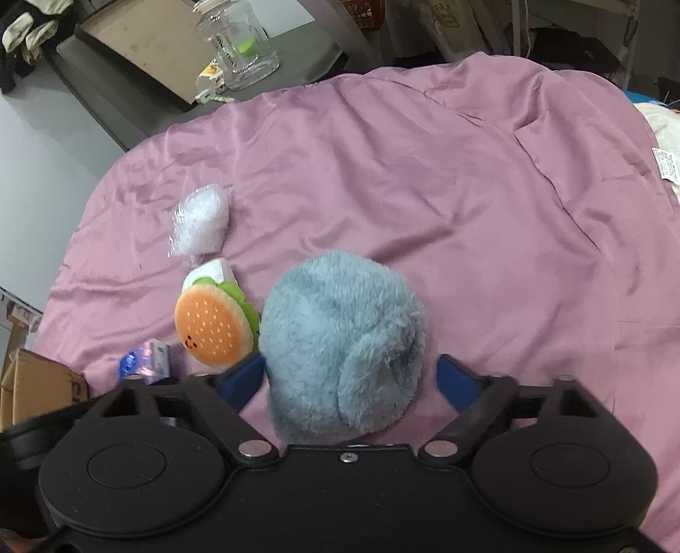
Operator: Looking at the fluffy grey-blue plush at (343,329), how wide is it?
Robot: Approximately 6.8 cm.
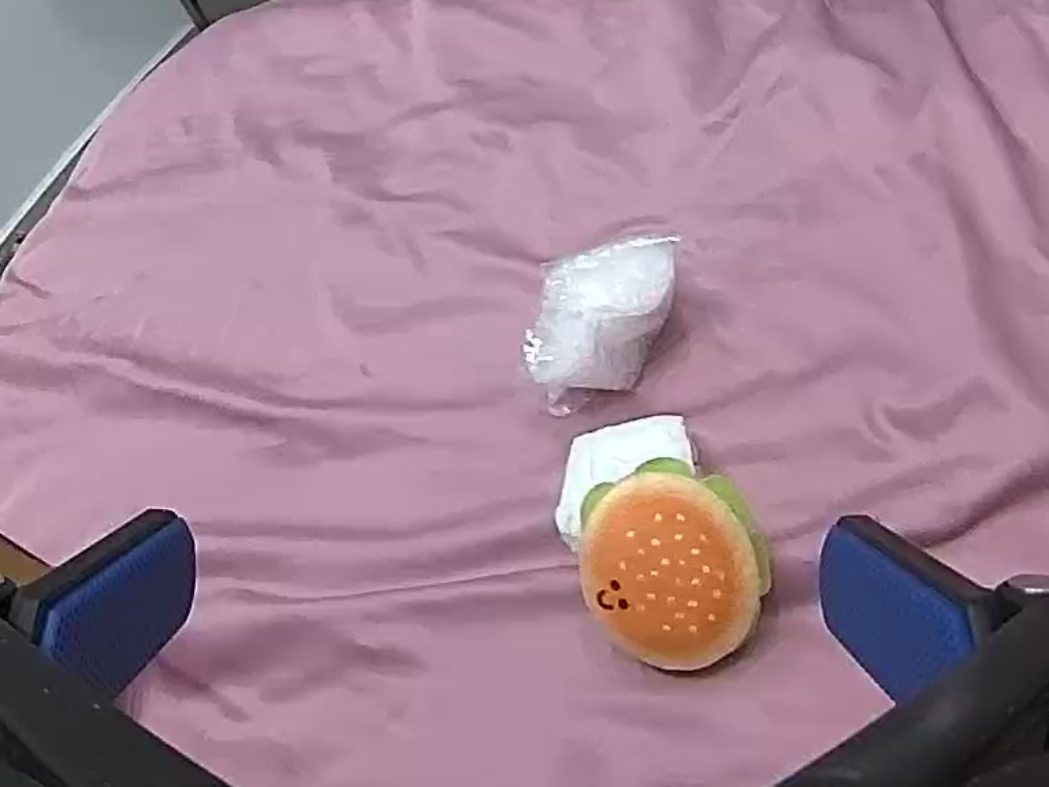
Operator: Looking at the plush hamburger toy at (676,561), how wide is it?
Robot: Approximately 5.1 cm.
